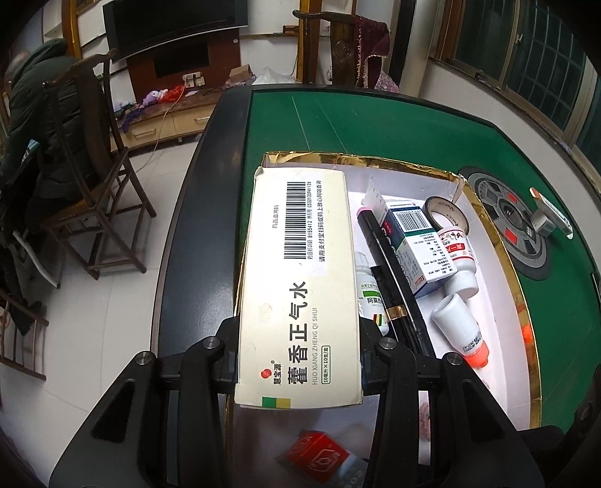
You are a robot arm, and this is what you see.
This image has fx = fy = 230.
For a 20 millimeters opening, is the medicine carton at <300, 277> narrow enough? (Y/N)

N

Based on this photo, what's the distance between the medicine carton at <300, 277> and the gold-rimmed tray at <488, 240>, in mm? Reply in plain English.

The estimated distance from the gold-rimmed tray at <488, 240> to the medicine carton at <300, 277> is 210 millimeters.

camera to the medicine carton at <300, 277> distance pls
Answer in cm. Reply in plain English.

From the lens, the medicine carton at <300, 277> is about 8.8 centimeters away.

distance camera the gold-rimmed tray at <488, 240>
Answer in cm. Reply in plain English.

From the viewpoint of this photo, the gold-rimmed tray at <488, 240> is 17.5 centimeters away.

